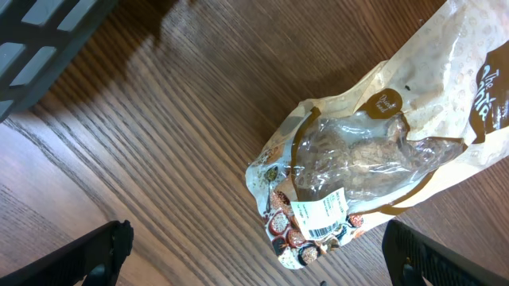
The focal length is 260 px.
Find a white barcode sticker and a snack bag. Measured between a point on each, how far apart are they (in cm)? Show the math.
White barcode sticker: pixel (320, 214), depth ≈ 18.3 cm
Snack bag: pixel (374, 146), depth ≈ 16.7 cm
Offset across the image ≈ 5.7 cm
Depth offset = 18.3 − 16.7 = 1.6 cm
Straight-line distance = √(offset across the image² + depth offset²) = √(5.7² + 1.6²) = 5.9 cm
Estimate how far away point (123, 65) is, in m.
0.175
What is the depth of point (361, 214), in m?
0.211
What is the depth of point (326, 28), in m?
0.180
